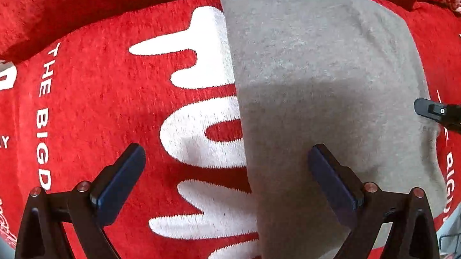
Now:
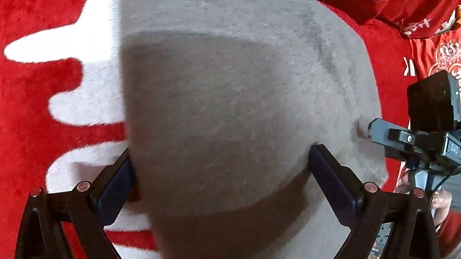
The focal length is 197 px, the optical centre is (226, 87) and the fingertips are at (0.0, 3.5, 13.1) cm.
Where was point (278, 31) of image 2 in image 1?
[326, 19]
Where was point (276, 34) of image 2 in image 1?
[325, 22]
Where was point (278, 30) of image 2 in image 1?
[326, 19]
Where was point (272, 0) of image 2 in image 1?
out of view
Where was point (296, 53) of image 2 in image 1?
[340, 34]
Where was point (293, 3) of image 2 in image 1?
out of view
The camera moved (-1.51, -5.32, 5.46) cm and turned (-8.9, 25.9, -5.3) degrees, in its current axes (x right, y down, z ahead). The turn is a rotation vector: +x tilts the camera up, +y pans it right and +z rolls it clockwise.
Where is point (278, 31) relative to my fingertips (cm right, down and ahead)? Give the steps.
Match in image 1: (326, 19)
Lens distortion: too large to triangulate
Estimated depth ≈ 11.8 cm
Right of the camera ≈ 3.2 cm
Down from the camera ≈ -3.6 cm
From the fingertips = (right, down, depth) - fingertips = (3.2, -3.6, 11.8) - (0.0, 3.5, 13.1) = (3.2, -7.1, -1.3) cm
If I closed now, would that point be between the fingertips? no
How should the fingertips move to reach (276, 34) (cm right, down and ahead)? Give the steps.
Match in image 1: (325, 22)
Lens distortion: too large to triangulate
Estimated depth ≈ 11.7 cm
Right of the camera ≈ 3.1 cm
Down from the camera ≈ -3.4 cm
From the fingertips = (right, down, depth) - fingertips = (3.1, -3.4, 11.7) - (0.0, 3.5, 13.1) = (3.1, -6.9, -1.4) cm
If I closed now, would that point be between the fingertips? no
